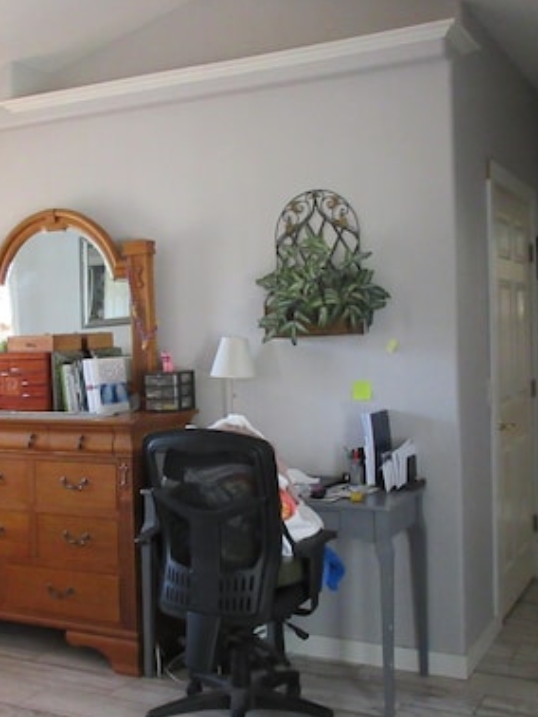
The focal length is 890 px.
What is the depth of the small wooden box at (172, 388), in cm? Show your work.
Edges: (143, 390), (195, 390)
Physical span ≈ 21.6 cm
Apparent span = 195 − 143 = 52 px
Distance = focal length × physical span / apparent span = 890 × 21.6 / 52 = 369.7 cm
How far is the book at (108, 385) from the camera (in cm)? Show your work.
Edges: (105, 356), (105, 415)
Physical span ≈ 24.8 cm
Apparent span = 415 − 356 = 59 px
Distance = focal length × physical span / apparent span = 890 × 24.8 / 59 = 374.1 cm
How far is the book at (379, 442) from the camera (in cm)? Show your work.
Edges: (376, 409), (380, 486)
Physical span ≈ 29.1 cm
Apparent span = √((380 − 376)² + (486 − 409)²) = 77 px
Distance = focal length × physical span / apparent span = 890 × 29.1 / 77 = 336.4 cm
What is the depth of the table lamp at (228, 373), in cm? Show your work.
Edges: (246, 340), (222, 413)
Physical span ≈ 30.8 cm
Apparent span = √((246 − 222)² + (413 − 340)²) = 77 px
Distance = focal length × physical span / apparent span = 890 × 30.8 / 77 = 356.0 cm
